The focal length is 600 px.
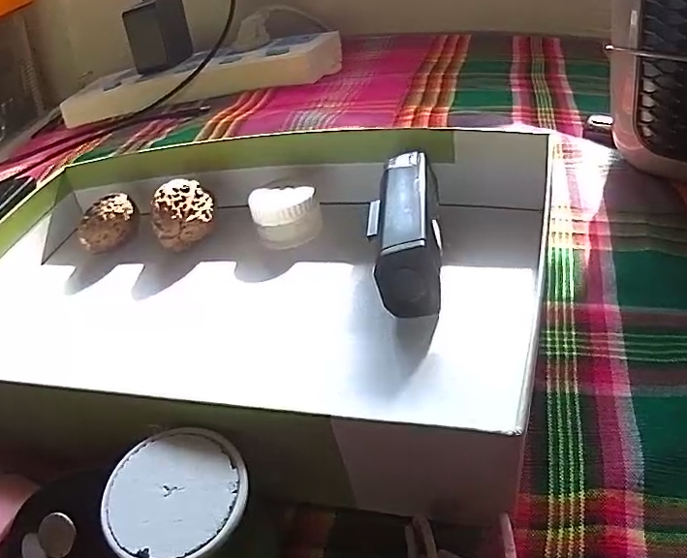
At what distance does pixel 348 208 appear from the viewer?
0.826 feet

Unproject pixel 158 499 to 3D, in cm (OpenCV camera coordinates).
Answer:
(-3.9, 4.3, 11.3)

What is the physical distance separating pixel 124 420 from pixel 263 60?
1.169ft

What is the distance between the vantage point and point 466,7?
505mm

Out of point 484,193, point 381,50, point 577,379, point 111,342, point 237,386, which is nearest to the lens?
point 577,379

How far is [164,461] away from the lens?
120 millimetres

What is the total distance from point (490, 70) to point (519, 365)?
1.030ft

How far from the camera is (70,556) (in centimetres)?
12.1

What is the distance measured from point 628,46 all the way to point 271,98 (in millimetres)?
261

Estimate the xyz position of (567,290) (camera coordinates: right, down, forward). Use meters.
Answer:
(0.075, 0.002, 0.192)

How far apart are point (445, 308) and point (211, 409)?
0.300ft

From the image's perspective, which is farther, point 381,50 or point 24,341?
point 381,50

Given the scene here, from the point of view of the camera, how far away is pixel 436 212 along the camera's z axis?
0.202 meters

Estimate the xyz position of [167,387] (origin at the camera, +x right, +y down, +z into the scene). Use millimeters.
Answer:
(-58, 32, 186)

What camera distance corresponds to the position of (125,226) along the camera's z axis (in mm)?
262

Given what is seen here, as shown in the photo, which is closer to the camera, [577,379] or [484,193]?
[577,379]

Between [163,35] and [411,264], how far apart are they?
1.324 feet

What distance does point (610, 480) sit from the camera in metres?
0.128

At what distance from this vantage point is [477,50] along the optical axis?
1.524 ft

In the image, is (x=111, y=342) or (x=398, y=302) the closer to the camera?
(x=398, y=302)

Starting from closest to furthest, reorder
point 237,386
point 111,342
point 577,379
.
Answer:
point 577,379
point 237,386
point 111,342

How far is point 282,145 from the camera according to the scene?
25.0 centimetres

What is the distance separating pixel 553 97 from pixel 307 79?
178 mm
